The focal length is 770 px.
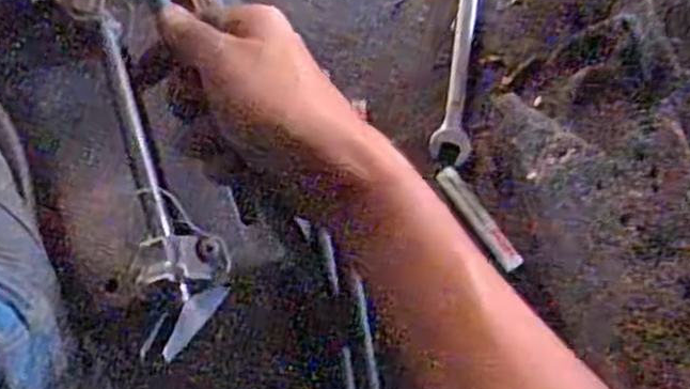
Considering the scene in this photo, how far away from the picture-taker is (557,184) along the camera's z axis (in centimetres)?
61.7

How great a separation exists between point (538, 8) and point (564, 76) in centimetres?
7.0

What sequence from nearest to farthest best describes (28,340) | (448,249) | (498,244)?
(448,249) → (28,340) → (498,244)

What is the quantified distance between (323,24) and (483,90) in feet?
0.51

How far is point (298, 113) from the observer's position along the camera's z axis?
12.77 inches

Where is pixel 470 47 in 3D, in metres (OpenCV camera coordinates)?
(0.108, -0.127, 0.673)

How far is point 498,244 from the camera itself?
2.073 ft

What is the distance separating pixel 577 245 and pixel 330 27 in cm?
28.2

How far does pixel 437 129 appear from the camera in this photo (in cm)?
66.4

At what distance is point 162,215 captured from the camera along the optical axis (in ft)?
1.87

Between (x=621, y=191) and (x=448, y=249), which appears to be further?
(x=621, y=191)

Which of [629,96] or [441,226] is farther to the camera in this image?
[629,96]

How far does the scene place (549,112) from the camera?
2.083 feet

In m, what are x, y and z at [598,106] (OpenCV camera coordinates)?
(0.201, -0.070, 0.624)

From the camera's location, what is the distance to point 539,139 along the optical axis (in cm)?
61.1

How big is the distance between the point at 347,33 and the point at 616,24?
223 millimetres

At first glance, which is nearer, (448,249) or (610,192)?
(448,249)

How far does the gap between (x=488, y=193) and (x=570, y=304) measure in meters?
0.11

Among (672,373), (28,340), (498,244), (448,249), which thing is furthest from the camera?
(498,244)

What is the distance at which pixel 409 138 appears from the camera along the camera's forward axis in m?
0.67

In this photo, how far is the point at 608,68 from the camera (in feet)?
2.07

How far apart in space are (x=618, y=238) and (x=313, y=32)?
1.021ft

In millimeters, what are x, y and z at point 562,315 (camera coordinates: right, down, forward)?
(168, 94, 609)
